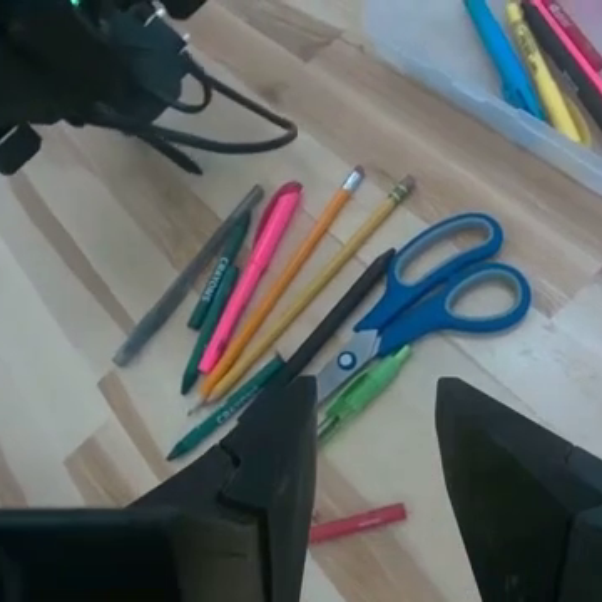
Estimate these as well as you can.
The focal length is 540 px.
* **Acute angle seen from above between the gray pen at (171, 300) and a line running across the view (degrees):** 50°
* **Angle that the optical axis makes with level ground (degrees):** 61°
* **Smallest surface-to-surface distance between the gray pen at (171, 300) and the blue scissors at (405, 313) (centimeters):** 11.2 cm
